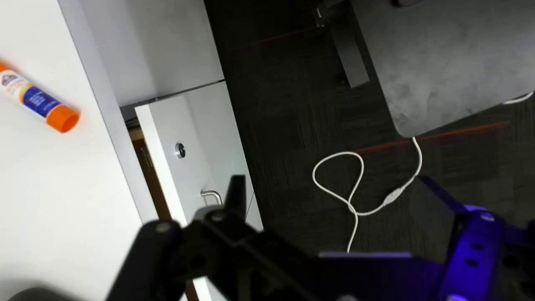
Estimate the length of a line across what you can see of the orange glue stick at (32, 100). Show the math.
True size ≈ 2.5 cm
Edge pixels: (27, 109), (40, 89)
Size in the image = sqrt((40 - 27)^2 + (109 - 89)^2) = 24 px
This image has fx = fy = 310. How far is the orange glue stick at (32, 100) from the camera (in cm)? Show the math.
Depth = focal length * true size / size in the image = 310 * 2.5 / 24 = 32.3 cm
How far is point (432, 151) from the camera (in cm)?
128.3
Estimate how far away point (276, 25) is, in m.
1.179
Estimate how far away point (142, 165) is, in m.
0.419
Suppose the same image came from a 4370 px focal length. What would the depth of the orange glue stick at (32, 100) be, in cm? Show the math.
Depth = focal length * true size / size in the image = 4370 * 2.5 / 24 = 455.2 cm
